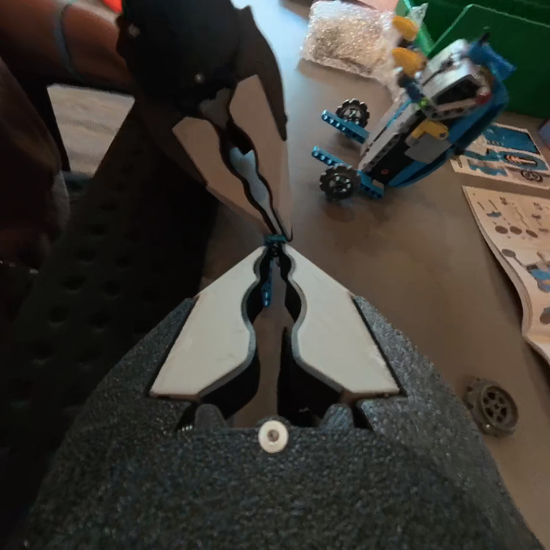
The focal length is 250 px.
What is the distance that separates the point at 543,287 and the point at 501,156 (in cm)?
22.5

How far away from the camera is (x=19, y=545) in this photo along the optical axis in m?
0.042

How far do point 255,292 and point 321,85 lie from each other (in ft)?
1.255

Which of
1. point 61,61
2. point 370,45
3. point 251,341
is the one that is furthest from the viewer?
point 370,45

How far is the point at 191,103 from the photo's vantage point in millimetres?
165

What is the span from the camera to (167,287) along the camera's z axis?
178 mm

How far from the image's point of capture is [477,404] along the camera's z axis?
0.188 m

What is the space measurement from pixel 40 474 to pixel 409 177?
35.2 centimetres

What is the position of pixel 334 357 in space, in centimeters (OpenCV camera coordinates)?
(1.7, 2.4, 7.2)

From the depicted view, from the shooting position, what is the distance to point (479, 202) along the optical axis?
0.988 feet

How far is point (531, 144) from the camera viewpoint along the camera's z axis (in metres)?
0.385

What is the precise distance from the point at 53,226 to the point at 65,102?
57.13 inches

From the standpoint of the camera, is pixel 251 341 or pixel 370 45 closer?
pixel 251 341

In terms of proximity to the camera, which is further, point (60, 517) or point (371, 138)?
point (371, 138)

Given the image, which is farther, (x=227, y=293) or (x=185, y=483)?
(x=227, y=293)

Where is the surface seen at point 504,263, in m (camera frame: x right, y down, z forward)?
(0.232, -0.012, 0.256)

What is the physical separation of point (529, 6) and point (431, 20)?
0.162 metres

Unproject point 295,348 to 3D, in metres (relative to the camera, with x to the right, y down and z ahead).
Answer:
(0.006, 0.022, 0.075)

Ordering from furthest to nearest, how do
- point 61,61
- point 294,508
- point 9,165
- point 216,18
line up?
point 61,61
point 9,165
point 216,18
point 294,508

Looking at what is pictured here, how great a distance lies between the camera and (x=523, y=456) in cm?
18.9

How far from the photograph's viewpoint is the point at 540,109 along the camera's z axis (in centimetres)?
41.3

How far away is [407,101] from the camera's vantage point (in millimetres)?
227

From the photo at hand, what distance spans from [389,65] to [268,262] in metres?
0.410
